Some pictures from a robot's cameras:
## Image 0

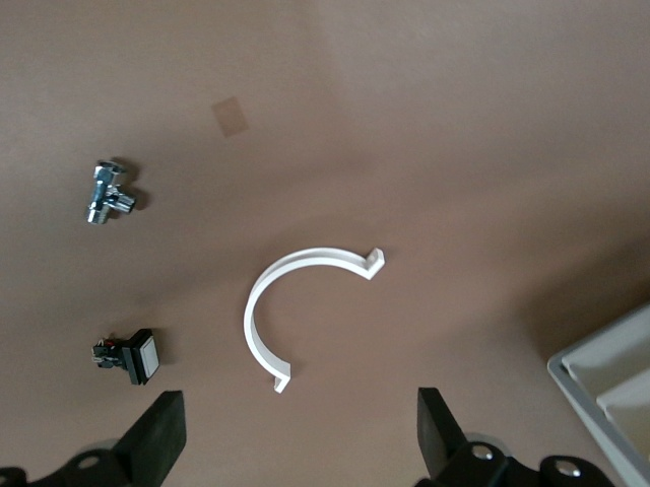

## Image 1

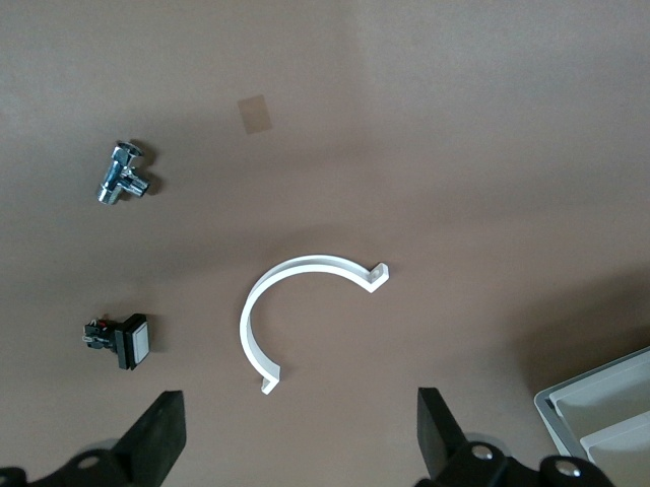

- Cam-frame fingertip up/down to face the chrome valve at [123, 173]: up
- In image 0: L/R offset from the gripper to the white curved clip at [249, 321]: left by 72 millimeters
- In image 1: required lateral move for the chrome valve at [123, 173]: left
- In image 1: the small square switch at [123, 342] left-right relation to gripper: left
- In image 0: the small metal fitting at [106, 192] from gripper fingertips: 286 millimeters
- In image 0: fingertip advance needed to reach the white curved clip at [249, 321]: 242 millimeters
